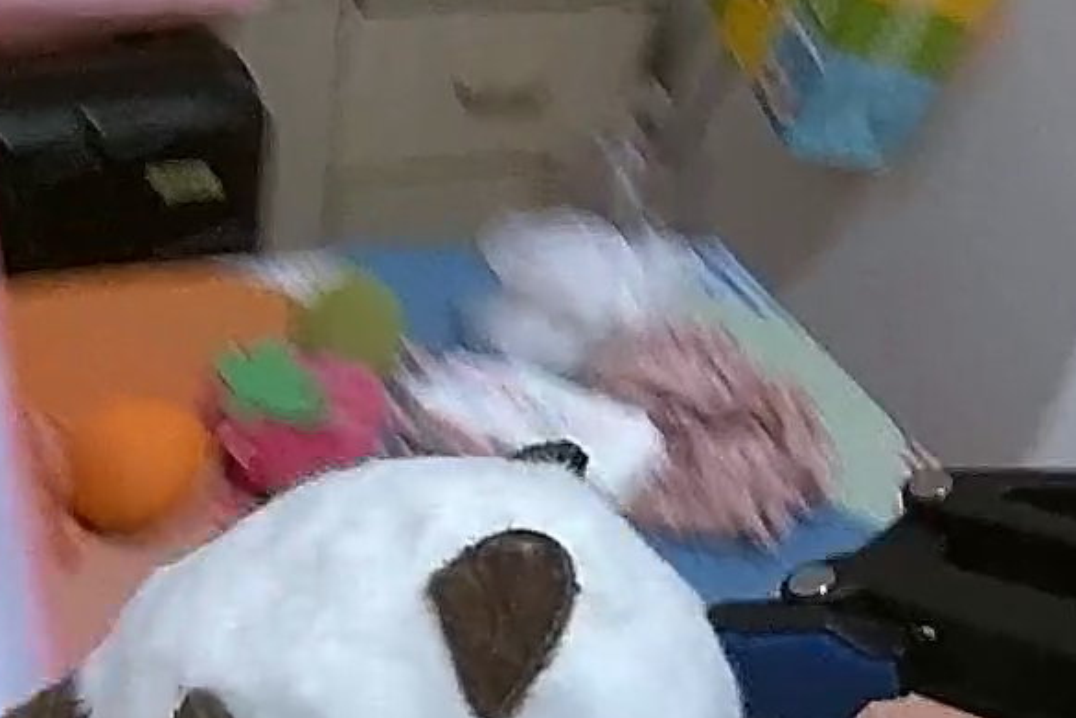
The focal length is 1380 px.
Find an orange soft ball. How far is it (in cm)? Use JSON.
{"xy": [140, 463], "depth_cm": 40.7}
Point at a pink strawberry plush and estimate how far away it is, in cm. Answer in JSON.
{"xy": [297, 416], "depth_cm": 42.4}
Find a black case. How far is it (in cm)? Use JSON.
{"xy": [122, 140], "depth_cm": 95.8}
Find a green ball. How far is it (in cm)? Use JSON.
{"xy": [352, 315], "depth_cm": 48.4}
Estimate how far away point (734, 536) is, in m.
0.455
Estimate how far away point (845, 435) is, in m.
0.526
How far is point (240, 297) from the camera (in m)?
0.537
